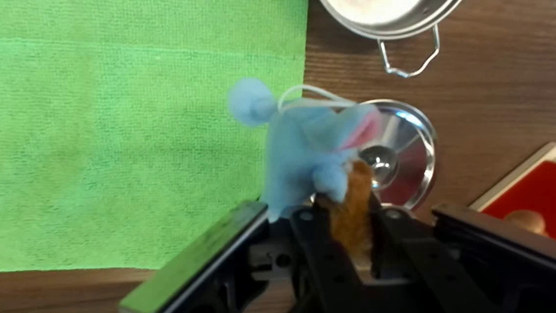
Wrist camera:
Comparing how far the doll located at [294, 151] and the surface at [351, 0] are from the camera, the nearer is the doll located at [294, 151].
Comparing how far the surface at [527, 73] and the surface at [247, 257] are from the camera, the farther is the surface at [527, 73].
From the viewpoint of this photo, the surface at [405, 165] is 28.4cm away.
The distance from the camera to the surface at [221, 157] is 25.9cm.
